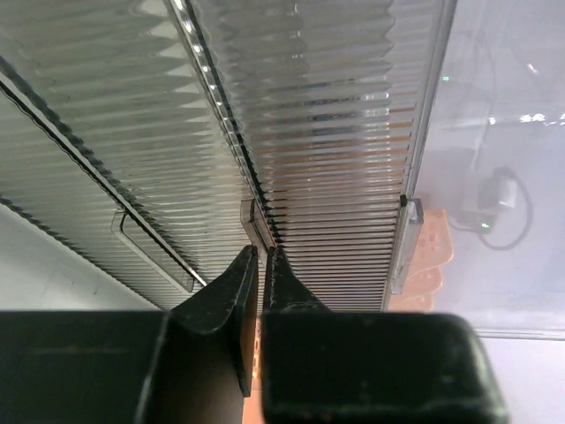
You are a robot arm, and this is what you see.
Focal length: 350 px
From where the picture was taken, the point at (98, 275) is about 196 mm away.
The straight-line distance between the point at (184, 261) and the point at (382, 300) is 105 mm.
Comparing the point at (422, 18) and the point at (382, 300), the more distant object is the point at (382, 300).
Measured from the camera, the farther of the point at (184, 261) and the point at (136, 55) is the point at (184, 261).
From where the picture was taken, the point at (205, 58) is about 79 mm away.
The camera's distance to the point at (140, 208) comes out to 131 mm.
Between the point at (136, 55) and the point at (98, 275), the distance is 152 mm.
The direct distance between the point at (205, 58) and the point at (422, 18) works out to 47 mm.
